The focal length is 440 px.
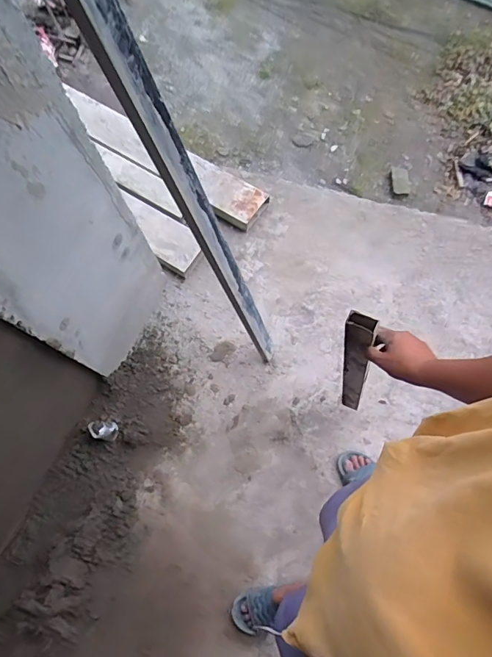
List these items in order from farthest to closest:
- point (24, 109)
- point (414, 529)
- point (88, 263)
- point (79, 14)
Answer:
point (88, 263)
point (24, 109)
point (79, 14)
point (414, 529)

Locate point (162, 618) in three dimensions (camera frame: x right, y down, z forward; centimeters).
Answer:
(-23.3, 80.9, 122.7)

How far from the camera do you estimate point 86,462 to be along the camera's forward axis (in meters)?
1.342

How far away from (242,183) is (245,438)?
0.876m

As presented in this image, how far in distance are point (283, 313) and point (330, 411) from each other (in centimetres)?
35.6

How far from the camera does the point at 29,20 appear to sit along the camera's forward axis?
26.03 inches

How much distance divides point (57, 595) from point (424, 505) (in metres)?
1.226

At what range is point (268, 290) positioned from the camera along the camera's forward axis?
1.501m

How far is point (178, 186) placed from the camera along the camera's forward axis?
2.310 ft

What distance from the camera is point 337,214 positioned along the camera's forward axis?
1.551 meters

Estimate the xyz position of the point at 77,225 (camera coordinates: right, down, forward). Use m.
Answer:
(-0.381, -0.233, 1.002)

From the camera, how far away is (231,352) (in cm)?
146.5

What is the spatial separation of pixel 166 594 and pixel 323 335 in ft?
2.958

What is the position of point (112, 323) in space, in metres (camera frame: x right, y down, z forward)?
(-0.413, -0.015, 1.369)

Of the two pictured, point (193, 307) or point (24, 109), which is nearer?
point (24, 109)

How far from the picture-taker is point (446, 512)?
0.333 metres

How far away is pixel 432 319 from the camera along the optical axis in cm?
142.2

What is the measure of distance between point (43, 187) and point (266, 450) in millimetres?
933

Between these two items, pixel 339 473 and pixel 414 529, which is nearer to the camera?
pixel 414 529

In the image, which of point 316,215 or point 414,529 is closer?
point 414,529

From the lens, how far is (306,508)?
4.208 feet

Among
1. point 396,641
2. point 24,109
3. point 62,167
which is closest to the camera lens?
point 396,641

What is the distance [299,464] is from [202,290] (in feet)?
2.121
